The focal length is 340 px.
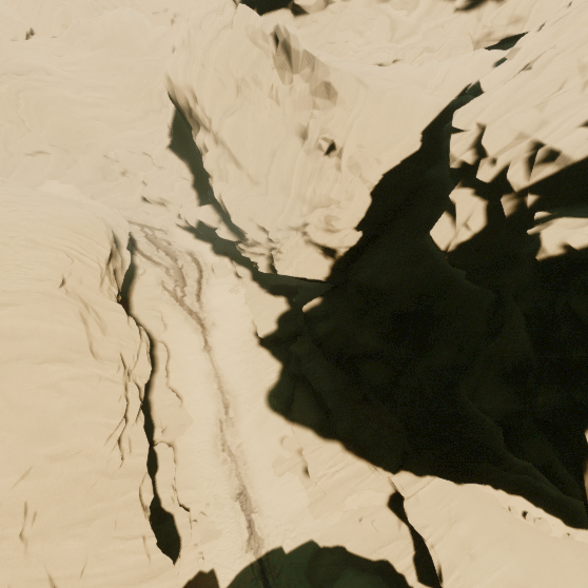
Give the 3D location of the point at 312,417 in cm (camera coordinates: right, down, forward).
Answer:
(130, 843, 2253)

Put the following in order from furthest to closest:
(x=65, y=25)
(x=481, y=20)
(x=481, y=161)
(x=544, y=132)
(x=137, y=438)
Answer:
(x=65, y=25), (x=481, y=20), (x=137, y=438), (x=481, y=161), (x=544, y=132)

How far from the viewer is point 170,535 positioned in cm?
1794

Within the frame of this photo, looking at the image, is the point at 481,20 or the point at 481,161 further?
the point at 481,20

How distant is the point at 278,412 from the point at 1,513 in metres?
15.0

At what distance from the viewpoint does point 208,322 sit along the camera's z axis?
1094 inches

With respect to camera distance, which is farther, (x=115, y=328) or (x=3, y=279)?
(x=115, y=328)

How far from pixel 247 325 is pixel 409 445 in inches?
613

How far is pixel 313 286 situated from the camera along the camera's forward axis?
97.9 ft

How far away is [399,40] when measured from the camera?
2421 cm

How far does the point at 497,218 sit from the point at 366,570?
19.7m

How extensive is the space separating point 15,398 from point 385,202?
62.5 ft

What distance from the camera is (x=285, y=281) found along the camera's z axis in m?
30.5

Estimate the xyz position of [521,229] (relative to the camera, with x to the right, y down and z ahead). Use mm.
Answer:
(6950, -1964, 10035)

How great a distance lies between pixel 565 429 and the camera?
6.57 meters

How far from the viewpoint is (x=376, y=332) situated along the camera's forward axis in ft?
62.8

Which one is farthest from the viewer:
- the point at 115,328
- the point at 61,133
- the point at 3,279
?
the point at 61,133

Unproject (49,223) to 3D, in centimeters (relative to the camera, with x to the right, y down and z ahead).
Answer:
(-1257, -357, 1818)

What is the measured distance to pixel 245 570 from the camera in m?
18.4

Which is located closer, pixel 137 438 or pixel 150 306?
pixel 137 438

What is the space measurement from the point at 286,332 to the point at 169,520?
14.3 metres

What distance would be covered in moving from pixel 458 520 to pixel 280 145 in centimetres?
2487

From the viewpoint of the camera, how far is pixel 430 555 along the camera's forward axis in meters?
17.3
